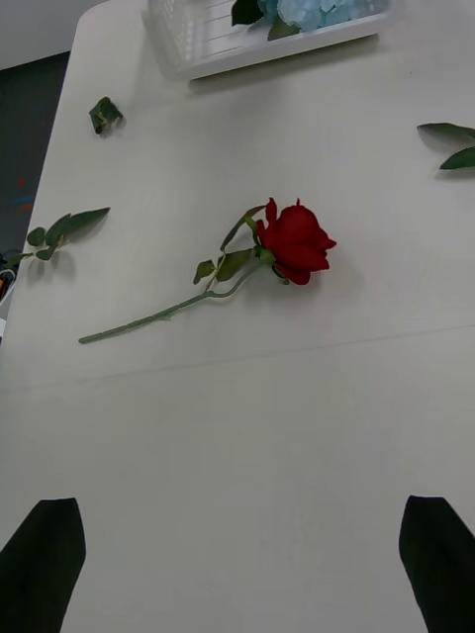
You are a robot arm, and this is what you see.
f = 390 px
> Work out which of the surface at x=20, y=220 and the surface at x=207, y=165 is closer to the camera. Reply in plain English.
Closer: the surface at x=207, y=165
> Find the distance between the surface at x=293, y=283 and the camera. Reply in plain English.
I'd say 43 centimetres.
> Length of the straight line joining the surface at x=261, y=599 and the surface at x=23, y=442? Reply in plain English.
Roughly 30 centimetres in a straight line.
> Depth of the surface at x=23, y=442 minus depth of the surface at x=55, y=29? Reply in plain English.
Estimated -188 centimetres.
